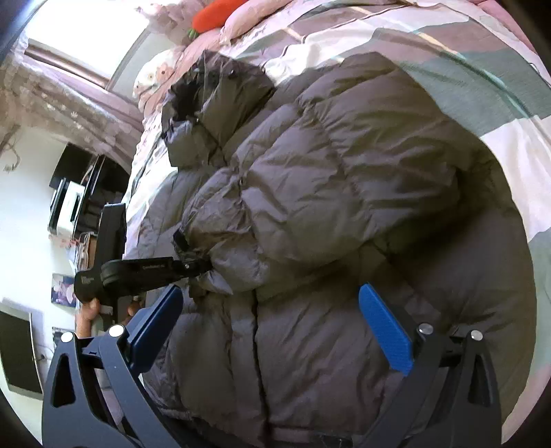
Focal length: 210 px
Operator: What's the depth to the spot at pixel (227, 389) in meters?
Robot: 0.19
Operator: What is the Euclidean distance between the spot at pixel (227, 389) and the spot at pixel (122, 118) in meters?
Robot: 1.77
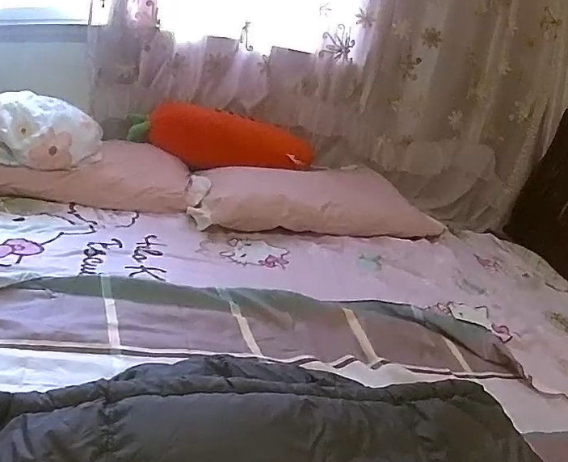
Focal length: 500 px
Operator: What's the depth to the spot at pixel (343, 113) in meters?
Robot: 1.54
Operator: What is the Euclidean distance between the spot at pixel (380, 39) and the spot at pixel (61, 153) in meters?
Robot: 1.01
